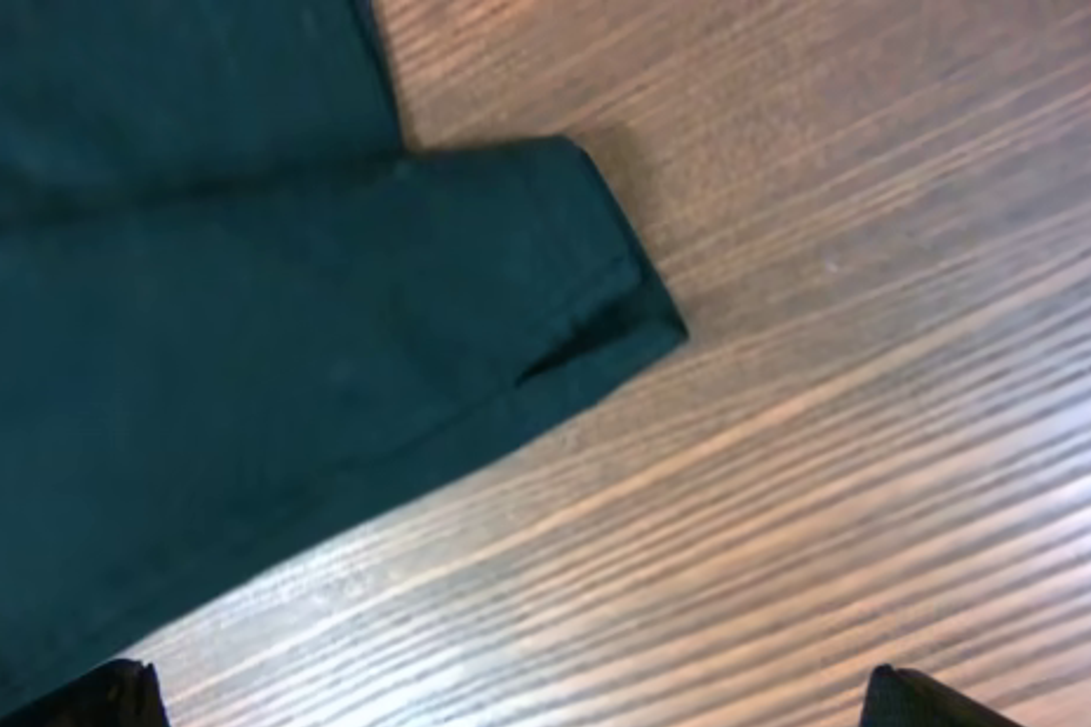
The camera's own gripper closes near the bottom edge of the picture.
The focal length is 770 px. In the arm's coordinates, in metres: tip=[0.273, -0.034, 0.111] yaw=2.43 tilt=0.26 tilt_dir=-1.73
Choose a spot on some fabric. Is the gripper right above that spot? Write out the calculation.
Fabric: pixel (168, 325)
Going straight down, the gripper lands at: (577, 451)
Offset right in the picture ≈ -0.124 m
Offset up in the picture ≈ 0.034 m
Picture right, in the arm's axes = (cos(yaw), sin(yaw)) = (cos(2.43), sin(2.43)) = (-0.757, 0.653)
Picture up, in the arm's axes = (-sin(yaw), cos(yaw)) = (-0.653, -0.757)
Move = offset right * picture right + offset up * picture up = -0.124 * (-0.757, 0.653) + 0.034 * (-0.653, -0.757) = (0.072, -0.107) m
Goal = tip + move = (0.273, -0.034) + (0.072, -0.107) = (0.345, -0.141) m
Distance to move = sqrt(0.072^2 + (-0.107)^2) = 0.129 m
Lined up (within 0.02 m)? 0.129 >= 0.02, so no
